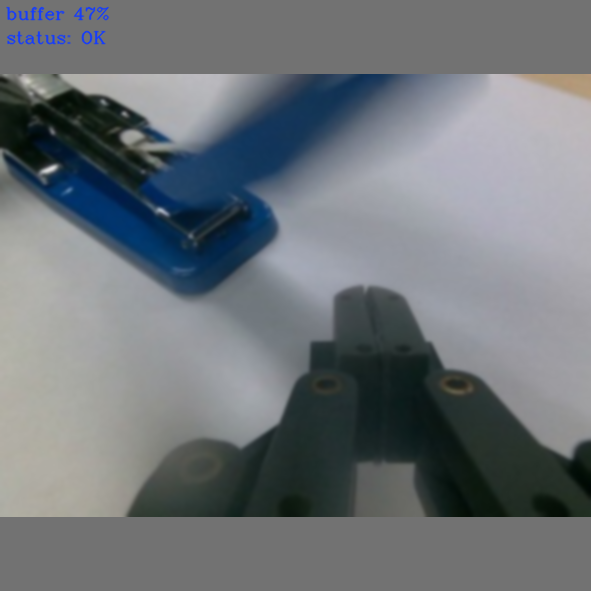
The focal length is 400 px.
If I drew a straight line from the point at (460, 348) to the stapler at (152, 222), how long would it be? 11.7 cm
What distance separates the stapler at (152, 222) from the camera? 15.1 cm
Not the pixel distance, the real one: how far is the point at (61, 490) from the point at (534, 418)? 13.3 cm
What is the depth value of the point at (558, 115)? 20.7 cm
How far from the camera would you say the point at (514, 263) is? 14.7 cm
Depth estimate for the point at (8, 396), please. 12.9 cm
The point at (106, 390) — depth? 12.7 cm
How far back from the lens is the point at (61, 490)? 11.1 cm
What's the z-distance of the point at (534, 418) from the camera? 11.2 cm
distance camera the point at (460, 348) 12.7 cm
